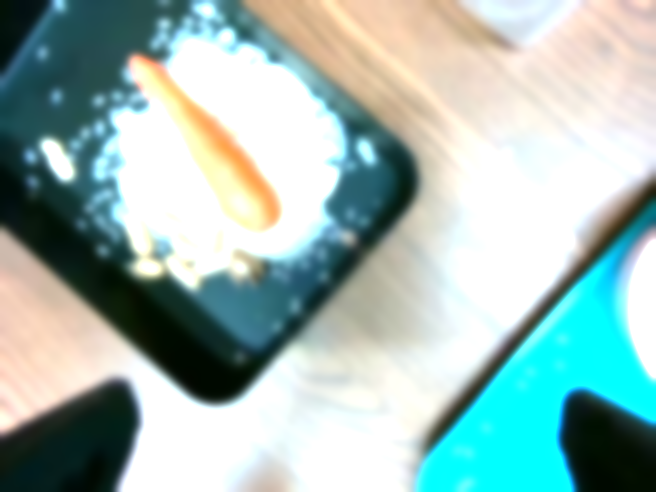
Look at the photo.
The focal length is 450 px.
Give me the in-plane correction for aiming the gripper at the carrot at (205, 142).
You point straight at the carrot at (205, 142) after moving 7.9 centimeters to the left and 1.7 centimeters up.
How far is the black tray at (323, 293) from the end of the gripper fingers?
Distance from the fingertips to the black tray at (323, 293): 18.0 centimeters.
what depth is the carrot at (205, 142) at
Measured from the camera, the carrot at (205, 142) is 24.3 centimeters away.
